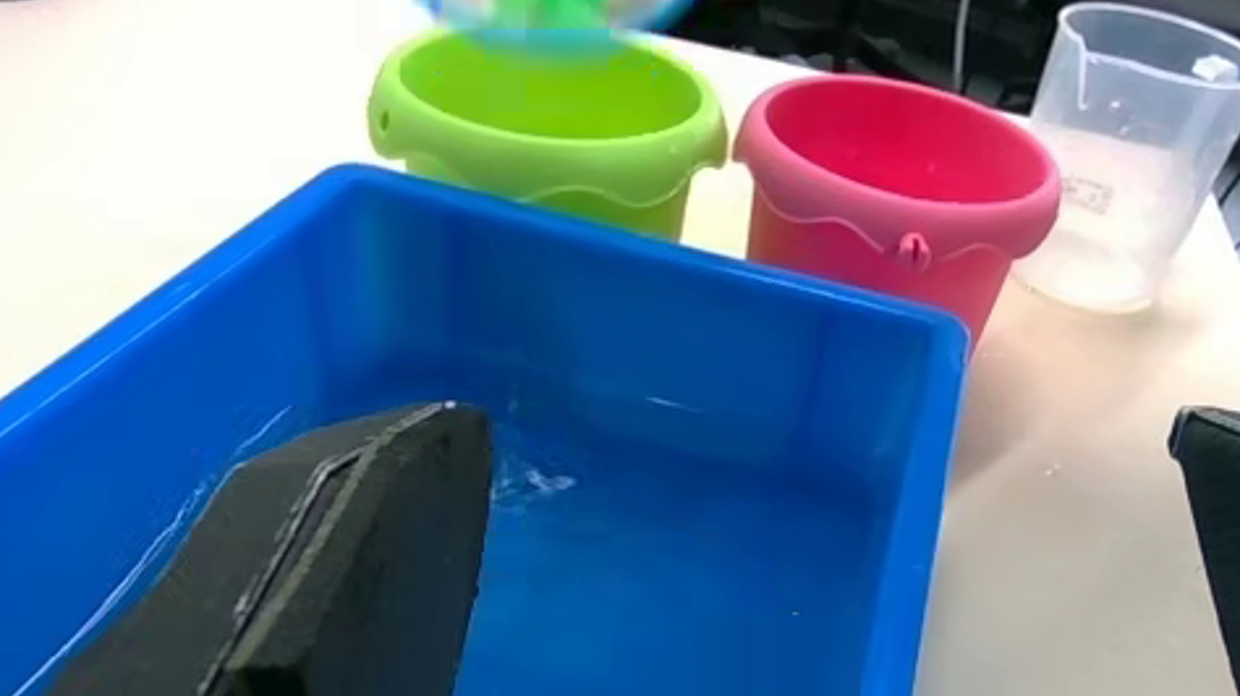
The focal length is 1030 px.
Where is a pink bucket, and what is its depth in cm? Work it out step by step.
Pixel: (895, 226)
Opposite edges: (738, 133), (1034, 245)
Apparent size = √((1034 − 738)² + (245 − 133)²) = 316 px
Real size ≈ 10.4 cm
Depth = focal length × real size ÷ apparent size = 1030 × 10.4 ÷ 316 = 33.9 cm
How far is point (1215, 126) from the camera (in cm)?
43.6
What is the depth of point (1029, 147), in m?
0.379
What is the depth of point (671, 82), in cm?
35.9
